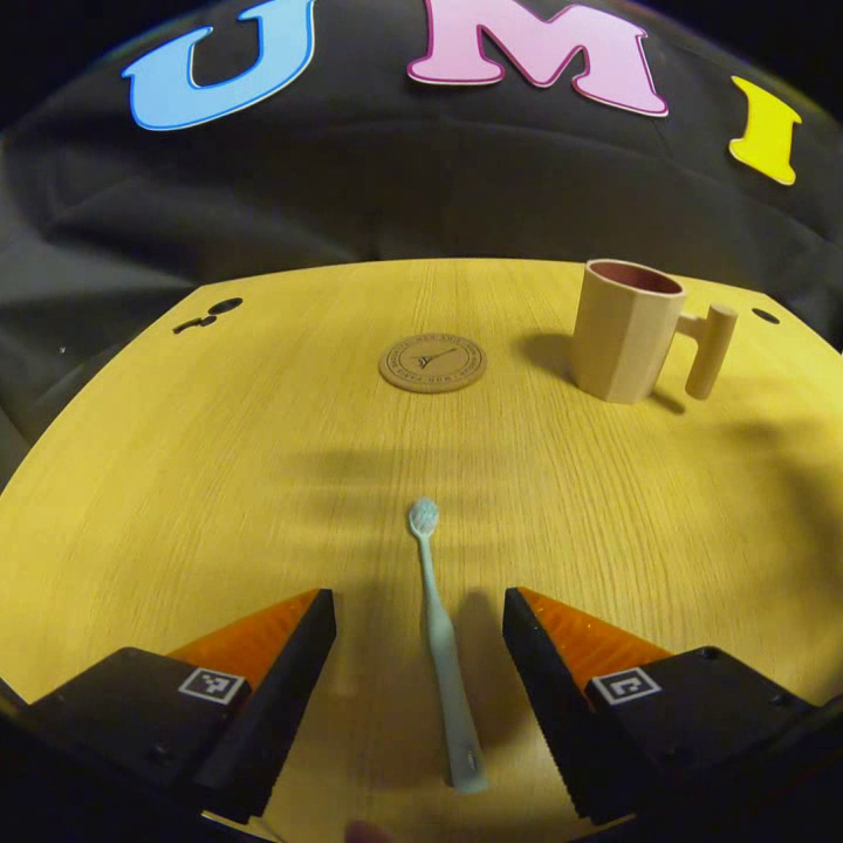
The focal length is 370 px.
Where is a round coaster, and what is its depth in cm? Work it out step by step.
Position in the image: (434, 361)
Edge pixels: (381, 363), (485, 363)
Span in pixels = 485 - 381 = 104 px
True span ≈ 9.0 cm
Depth = focal length × true span / span in pixels = 370 × 9.0 / 104 = 32.0 cm
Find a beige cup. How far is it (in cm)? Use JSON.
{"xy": [632, 296], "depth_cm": 20.0}
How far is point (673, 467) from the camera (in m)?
0.21
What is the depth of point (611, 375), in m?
0.25
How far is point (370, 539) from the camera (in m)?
0.19
